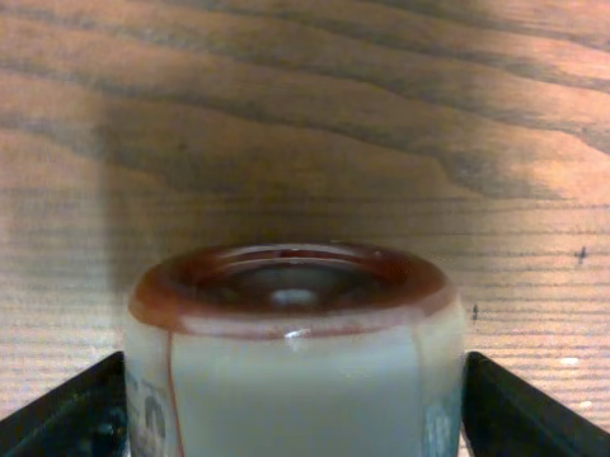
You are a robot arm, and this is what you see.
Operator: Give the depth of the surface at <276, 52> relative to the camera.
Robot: 10.8 centimeters.
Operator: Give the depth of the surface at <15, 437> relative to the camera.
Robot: 5.7 centimeters.
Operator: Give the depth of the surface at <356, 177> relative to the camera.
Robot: 11.7 centimeters.
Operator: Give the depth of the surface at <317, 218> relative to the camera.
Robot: 11.7 centimeters.
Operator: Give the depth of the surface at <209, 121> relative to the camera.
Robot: 10.9 centimeters.
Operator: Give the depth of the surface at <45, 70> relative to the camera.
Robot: 10.2 centimeters.
